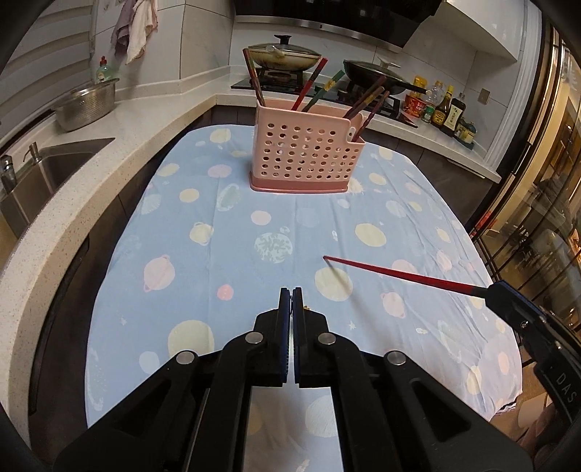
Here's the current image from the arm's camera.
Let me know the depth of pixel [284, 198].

The z-distance from the camera to pixel [284, 198] is 36.7 centimeters.

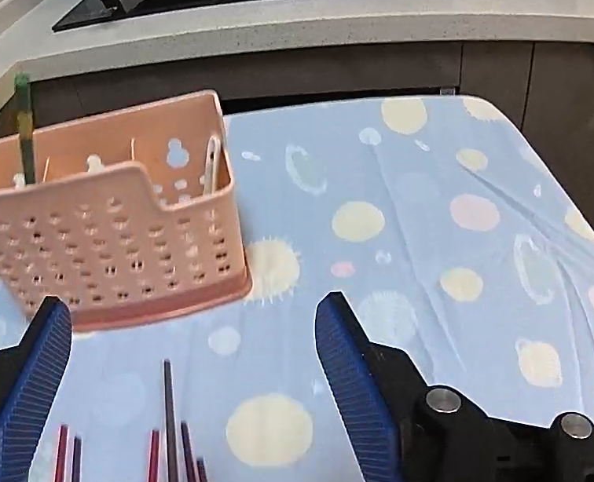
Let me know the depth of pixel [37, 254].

The z-distance from the camera to pixel [37, 254] is 28.8 centimeters.

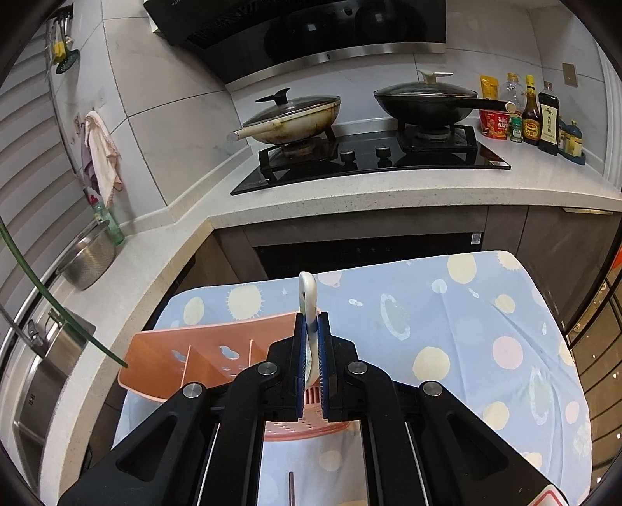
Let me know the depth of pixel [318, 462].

The z-distance from the camera to pixel [318, 462] is 18.4 centimeters.

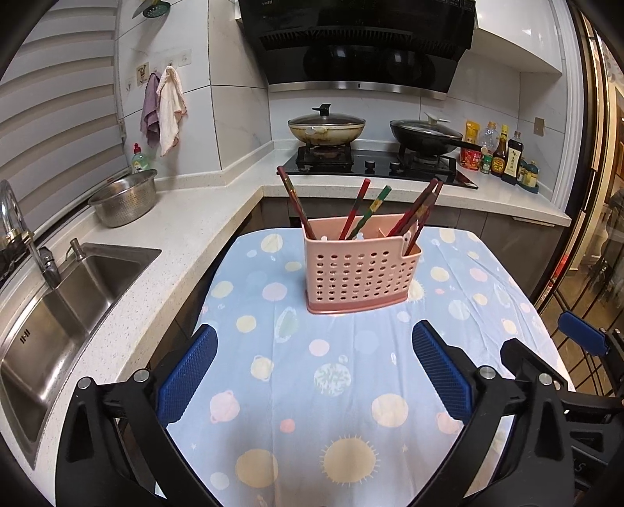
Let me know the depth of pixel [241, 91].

The z-distance from the camera to pixel [241, 91] is 76.6 centimeters.

